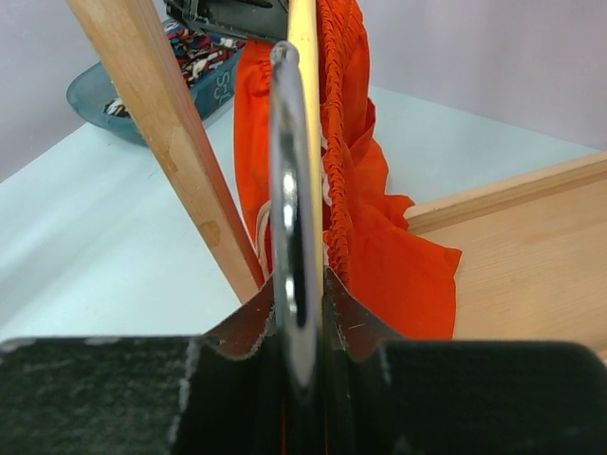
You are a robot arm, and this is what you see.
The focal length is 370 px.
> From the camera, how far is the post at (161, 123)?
13.9 centimeters
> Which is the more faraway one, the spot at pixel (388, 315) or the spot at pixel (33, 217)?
the spot at pixel (33, 217)
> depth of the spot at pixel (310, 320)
9.1 centimeters
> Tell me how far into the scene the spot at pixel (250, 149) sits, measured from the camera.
30.0 centimeters
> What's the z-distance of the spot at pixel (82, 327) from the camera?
47.3 centimeters
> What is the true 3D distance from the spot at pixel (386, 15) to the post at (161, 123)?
58.7 centimeters
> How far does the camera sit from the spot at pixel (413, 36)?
60.1 centimeters
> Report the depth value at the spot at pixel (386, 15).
60.2 centimeters
